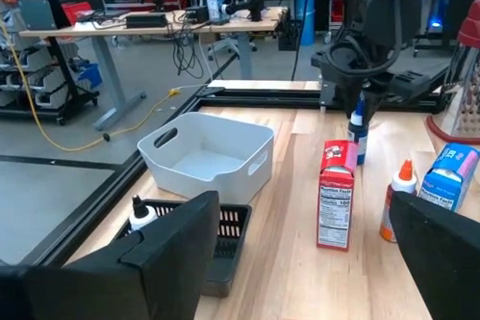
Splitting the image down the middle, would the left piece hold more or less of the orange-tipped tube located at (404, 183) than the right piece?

less

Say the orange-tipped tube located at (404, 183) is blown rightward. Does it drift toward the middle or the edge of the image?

the edge

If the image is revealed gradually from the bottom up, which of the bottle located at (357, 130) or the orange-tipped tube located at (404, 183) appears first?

the orange-tipped tube

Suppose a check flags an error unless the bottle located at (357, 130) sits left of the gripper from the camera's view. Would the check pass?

no

